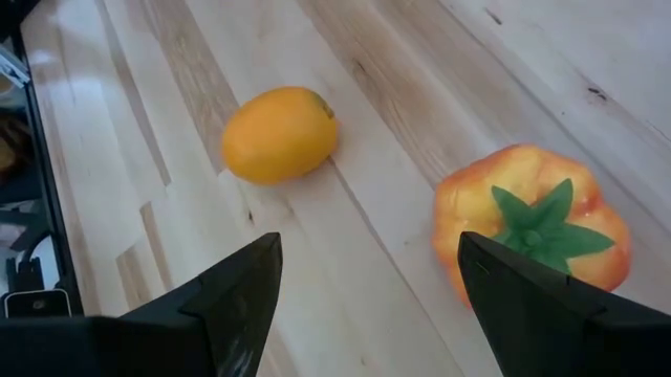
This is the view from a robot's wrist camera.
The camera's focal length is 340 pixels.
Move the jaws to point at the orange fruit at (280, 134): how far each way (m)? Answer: 0.045 metres left and 0.017 metres up
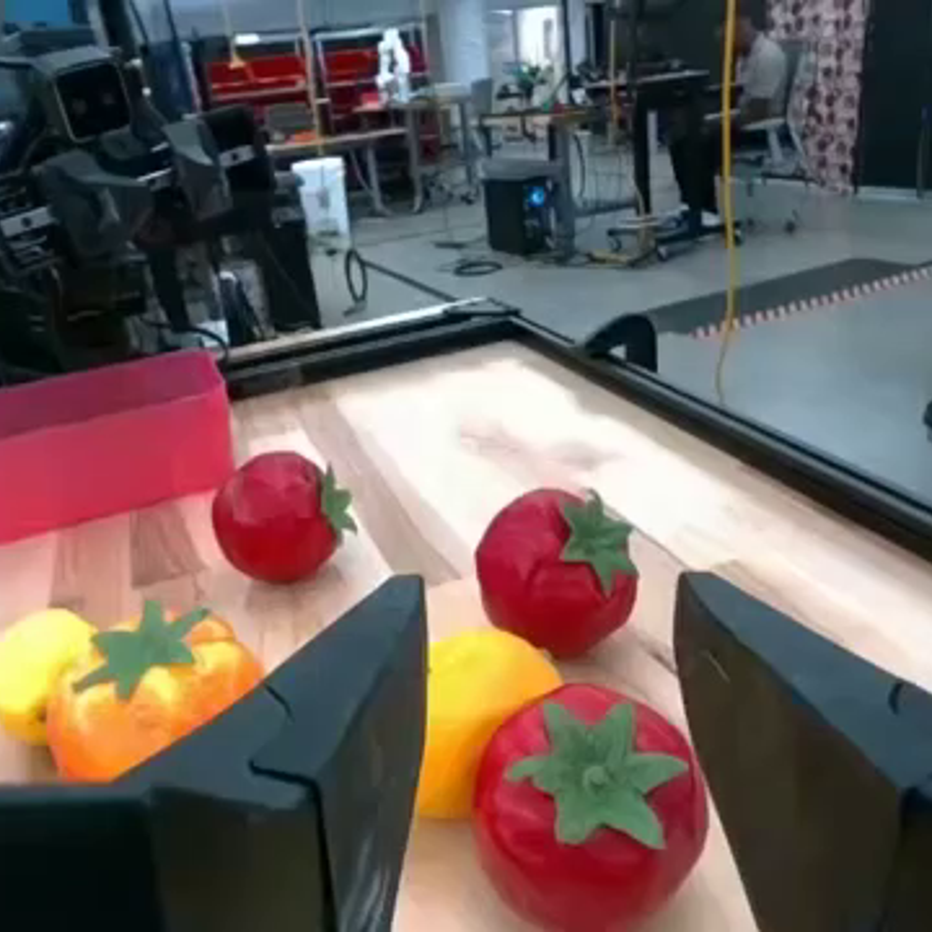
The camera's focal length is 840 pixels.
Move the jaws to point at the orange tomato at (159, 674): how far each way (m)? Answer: 0.115 metres left and 0.106 metres down
